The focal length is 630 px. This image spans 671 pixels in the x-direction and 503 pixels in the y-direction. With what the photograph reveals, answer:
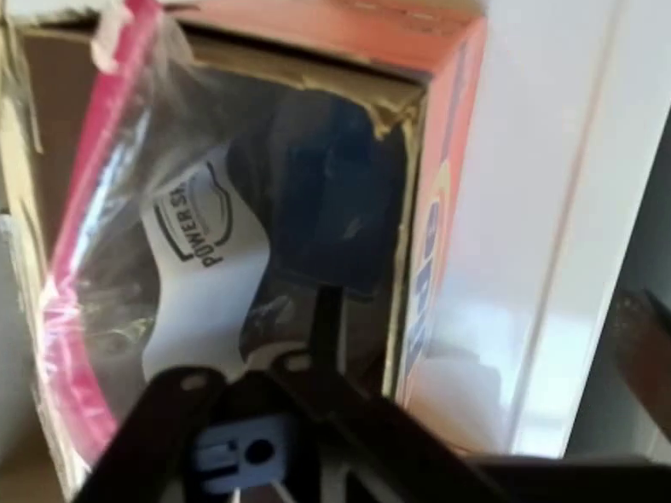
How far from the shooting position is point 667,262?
39.0 centimetres

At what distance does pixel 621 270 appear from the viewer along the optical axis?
0.38 meters

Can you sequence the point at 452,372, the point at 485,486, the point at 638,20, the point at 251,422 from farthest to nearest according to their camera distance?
the point at 452,372
the point at 638,20
the point at 251,422
the point at 485,486

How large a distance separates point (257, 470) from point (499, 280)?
289 millimetres

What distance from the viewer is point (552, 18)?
312mm

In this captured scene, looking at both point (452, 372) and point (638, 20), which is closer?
point (638, 20)

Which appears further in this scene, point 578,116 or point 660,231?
point 660,231

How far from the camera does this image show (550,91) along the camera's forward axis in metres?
0.33

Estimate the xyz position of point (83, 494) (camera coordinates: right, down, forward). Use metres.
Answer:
(-0.034, 0.033, 0.088)

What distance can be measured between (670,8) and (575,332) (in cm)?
18.8

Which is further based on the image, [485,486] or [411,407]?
[411,407]

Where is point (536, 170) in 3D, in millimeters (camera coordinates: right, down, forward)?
(113, -45, 346)

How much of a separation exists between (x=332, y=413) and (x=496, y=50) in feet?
0.90

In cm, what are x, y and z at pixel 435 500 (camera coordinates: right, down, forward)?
(1.2, 3.1, 7.7)

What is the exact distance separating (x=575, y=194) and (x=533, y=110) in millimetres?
54

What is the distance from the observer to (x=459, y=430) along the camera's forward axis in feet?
1.43

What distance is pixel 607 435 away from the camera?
1.463ft

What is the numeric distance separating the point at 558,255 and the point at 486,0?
149 millimetres

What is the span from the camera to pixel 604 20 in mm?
306

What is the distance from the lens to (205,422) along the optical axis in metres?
0.10

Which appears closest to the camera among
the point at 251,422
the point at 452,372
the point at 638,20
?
the point at 251,422

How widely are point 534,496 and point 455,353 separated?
0.33 m

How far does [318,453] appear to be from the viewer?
0.10m
